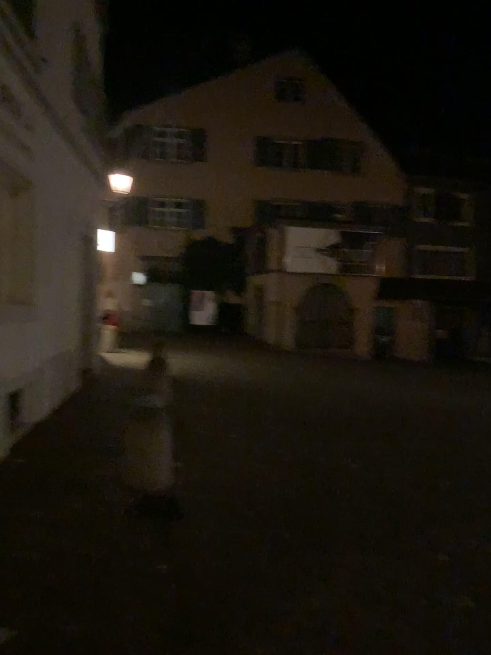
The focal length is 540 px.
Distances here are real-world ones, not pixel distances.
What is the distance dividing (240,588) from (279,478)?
1.81m

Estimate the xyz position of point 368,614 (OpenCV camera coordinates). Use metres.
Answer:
(0.65, 1.54, 2.87)

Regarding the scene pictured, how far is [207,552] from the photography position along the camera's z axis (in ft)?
11.0

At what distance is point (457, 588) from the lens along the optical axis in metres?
3.21

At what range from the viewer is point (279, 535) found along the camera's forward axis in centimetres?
370

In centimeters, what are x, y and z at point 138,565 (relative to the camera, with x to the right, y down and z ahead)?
(-61, 140, 311)

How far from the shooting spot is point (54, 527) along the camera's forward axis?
11.5 ft

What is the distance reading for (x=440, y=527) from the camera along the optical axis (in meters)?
4.05

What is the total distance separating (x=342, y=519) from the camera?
4051 millimetres

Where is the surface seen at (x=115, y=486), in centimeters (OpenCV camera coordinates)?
(-102, 131, 430)

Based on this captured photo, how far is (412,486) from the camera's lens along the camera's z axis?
4.83 metres

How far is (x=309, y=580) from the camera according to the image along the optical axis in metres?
3.14

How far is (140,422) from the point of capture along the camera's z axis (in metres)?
4.39

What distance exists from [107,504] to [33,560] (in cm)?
90
